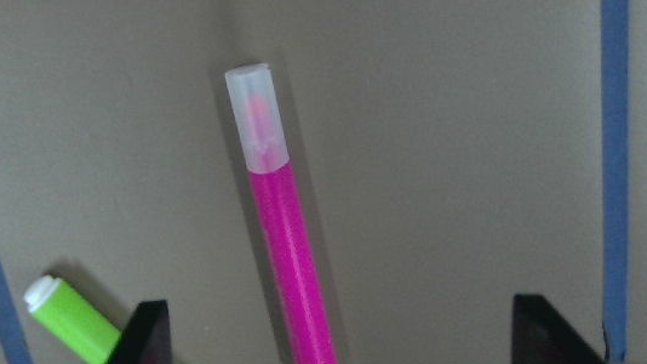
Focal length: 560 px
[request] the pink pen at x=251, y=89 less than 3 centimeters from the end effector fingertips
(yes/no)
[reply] no
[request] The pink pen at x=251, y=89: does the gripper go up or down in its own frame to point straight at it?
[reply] up
